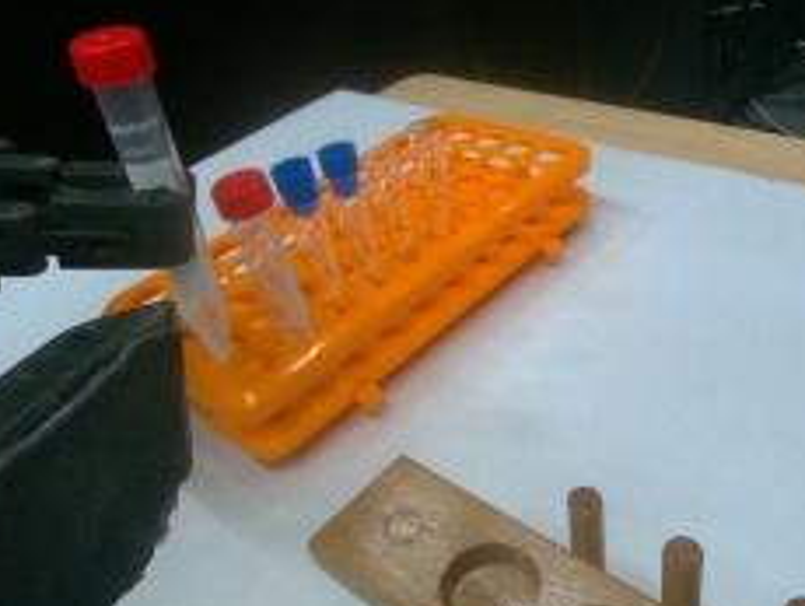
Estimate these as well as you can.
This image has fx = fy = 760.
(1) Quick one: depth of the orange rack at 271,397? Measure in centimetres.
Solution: 30 cm
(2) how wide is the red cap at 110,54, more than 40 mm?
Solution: no
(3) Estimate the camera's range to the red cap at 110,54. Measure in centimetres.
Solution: 21 cm
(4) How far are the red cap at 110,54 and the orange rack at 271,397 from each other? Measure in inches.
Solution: 6 in
